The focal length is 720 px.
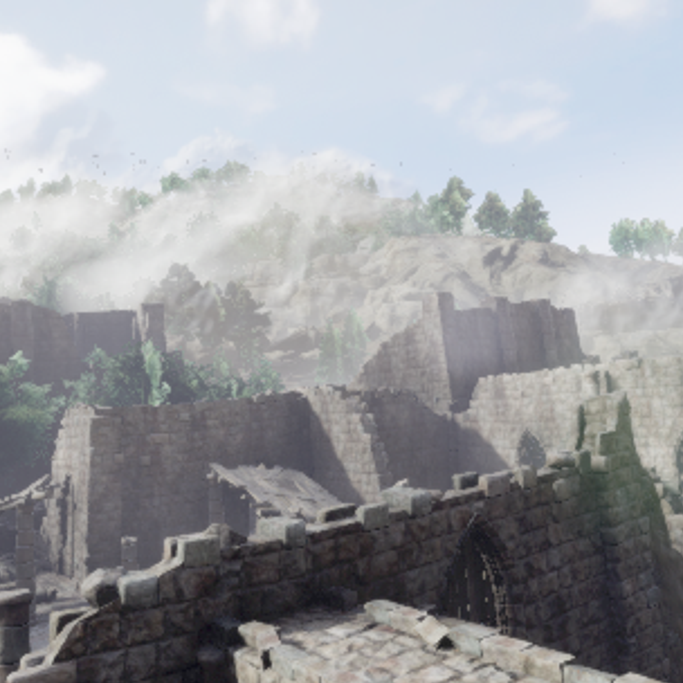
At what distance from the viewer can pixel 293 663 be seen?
8.14 metres

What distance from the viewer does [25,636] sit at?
11404 millimetres

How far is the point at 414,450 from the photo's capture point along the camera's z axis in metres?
38.8

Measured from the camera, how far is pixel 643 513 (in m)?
16.0

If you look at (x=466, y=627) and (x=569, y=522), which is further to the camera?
(x=569, y=522)

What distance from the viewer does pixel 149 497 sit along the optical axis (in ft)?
98.2

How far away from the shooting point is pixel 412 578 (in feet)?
40.1

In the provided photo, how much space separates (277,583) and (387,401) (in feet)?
90.5

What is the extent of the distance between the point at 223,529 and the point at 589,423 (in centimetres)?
972

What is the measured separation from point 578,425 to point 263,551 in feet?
29.6

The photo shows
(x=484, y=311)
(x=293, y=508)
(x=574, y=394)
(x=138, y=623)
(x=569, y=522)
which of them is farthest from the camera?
(x=484, y=311)

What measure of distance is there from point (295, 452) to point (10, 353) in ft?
80.5

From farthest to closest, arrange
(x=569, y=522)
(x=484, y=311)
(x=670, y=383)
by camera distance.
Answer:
(x=484, y=311) → (x=670, y=383) → (x=569, y=522)

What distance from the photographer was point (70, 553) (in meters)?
31.4

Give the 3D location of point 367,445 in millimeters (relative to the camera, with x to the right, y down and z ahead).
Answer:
(1103, 4384, 30963)

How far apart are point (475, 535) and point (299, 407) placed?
21550 mm

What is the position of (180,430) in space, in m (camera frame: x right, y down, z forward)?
(-6.82, 3.73, 31.08)

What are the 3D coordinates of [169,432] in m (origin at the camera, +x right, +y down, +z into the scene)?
(-7.22, 3.78, 30.76)

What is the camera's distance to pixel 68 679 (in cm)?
891

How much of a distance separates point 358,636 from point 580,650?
725cm

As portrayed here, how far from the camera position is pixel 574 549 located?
14.9 m

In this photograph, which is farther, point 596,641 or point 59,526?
point 59,526

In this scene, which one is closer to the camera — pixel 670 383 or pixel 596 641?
pixel 596 641
